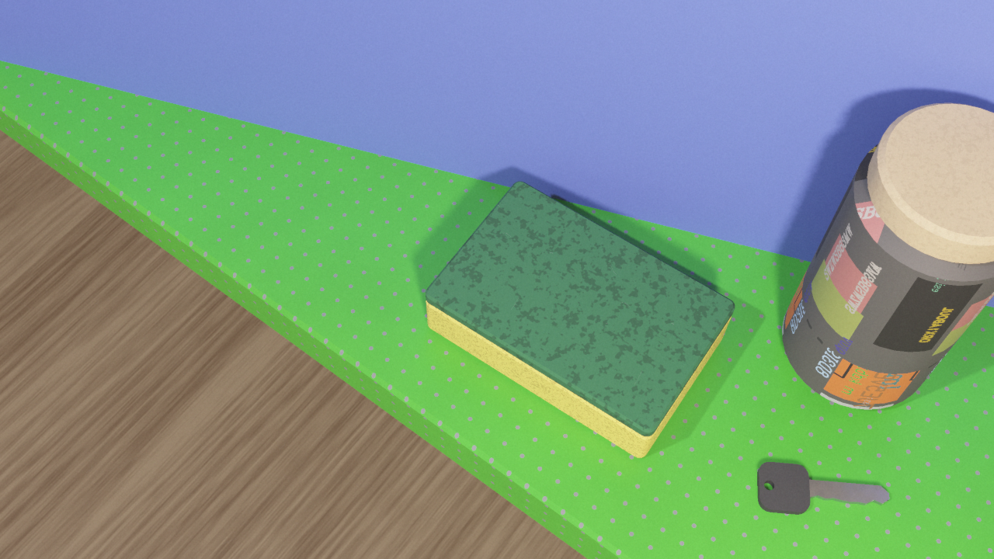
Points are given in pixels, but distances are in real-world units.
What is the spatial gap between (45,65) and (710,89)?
31.7 centimetres

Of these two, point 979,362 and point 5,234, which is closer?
point 979,362

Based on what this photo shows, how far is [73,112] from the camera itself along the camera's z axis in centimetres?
53.5

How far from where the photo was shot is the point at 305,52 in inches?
18.79

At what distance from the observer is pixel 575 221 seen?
47.6 centimetres

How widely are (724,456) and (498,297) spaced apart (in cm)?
11.0

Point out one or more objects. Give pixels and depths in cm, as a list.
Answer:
- jar (899,261): 37.4 cm

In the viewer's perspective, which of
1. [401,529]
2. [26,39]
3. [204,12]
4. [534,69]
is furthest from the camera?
[401,529]

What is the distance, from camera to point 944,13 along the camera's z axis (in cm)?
36.6

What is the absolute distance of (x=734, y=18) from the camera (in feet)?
1.29

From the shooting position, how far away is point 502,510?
50.01 inches

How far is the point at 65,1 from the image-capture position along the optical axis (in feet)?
1.62

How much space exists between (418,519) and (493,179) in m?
0.81

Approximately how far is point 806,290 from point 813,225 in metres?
0.05

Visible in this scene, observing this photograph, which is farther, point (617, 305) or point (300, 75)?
point (300, 75)

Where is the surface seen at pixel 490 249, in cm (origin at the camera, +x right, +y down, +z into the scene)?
(-0.3, -1.2, 46.8)

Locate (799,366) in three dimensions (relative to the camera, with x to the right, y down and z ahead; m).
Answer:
(0.122, 0.035, 0.463)

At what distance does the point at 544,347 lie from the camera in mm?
446
